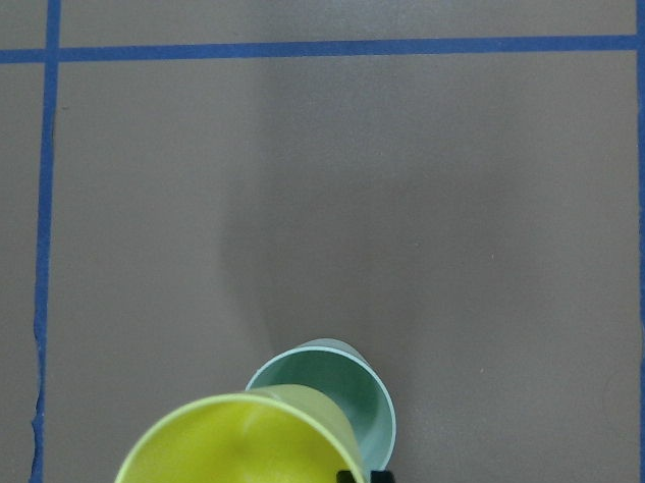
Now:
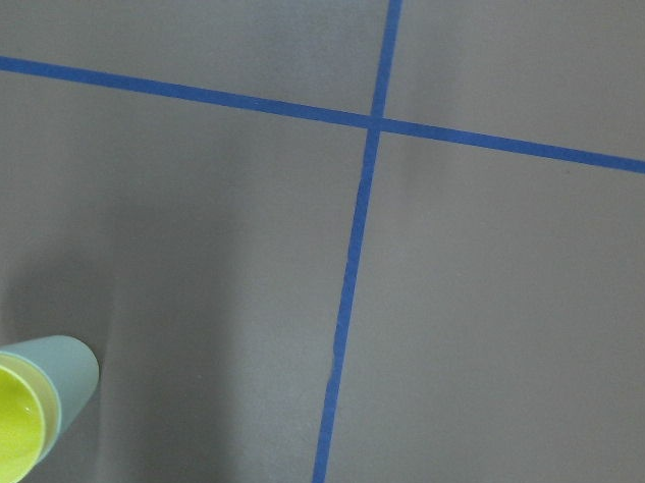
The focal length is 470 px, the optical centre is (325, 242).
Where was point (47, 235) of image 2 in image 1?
[289, 228]
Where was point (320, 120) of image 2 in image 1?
[579, 50]
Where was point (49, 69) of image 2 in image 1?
[271, 49]
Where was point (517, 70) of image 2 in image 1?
out of view
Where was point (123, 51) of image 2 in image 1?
[346, 15]
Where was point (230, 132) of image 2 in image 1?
[477, 82]
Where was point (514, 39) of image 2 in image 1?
out of view
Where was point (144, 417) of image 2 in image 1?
[422, 425]
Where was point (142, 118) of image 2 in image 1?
[376, 83]
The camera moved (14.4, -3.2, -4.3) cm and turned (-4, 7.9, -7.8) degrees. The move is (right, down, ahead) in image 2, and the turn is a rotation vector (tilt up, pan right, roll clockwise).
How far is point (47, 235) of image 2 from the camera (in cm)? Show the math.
Match in image 1: (289, 228)
Lens distortion: small
With the camera's turn undone = (289, 228) rotated by (4, -7.9, 7.8) degrees = (227, 185)
Shift in x = 227 − 47 = 180 px
Pixels from centre = 227 − 325 = -98 px
Depth = (focal length × move right − pixels from centre × move ahead) ÷ shift = (470 × 14.4 − (-98) × (-4.3)) ÷ 180 = (6768 − 421.4) ÷ 180 = 6346.6 ÷ 180 = 35.3 cm
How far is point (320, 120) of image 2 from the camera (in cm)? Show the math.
Match in image 1: (579, 50)
Lens distortion: small
With the camera's turn undone = (579, 50) rotated by (4, -7.9, 7.8) degrees = (531, 56)
Shift in x = 531 − 320 = 211 px
Pixels from centre = 531 − 325 = 206 px
Depth = (focal length × move right − pixels from centre × move ahead) ÷ shift = (470 × 14.4 − 206 × (-4.3)) ÷ 211 = (6768 − (-885.8)) ÷ 211 = 7653.8 ÷ 211 = 36.3 cm
